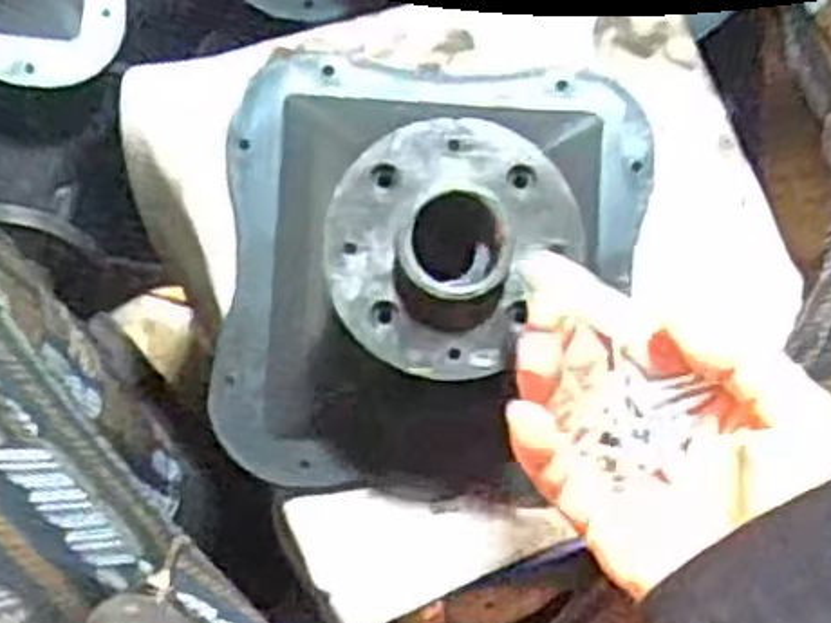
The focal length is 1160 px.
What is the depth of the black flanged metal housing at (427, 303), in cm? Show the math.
Edge pixels: (433, 70), (433, 494)
Real span ≈ 17.2 cm
Apparent span = 494 - 70 = 424 px
Distance from the camera = focal length * real span / apparent span = 1160 * 17.2 / 424 = 47.1 cm
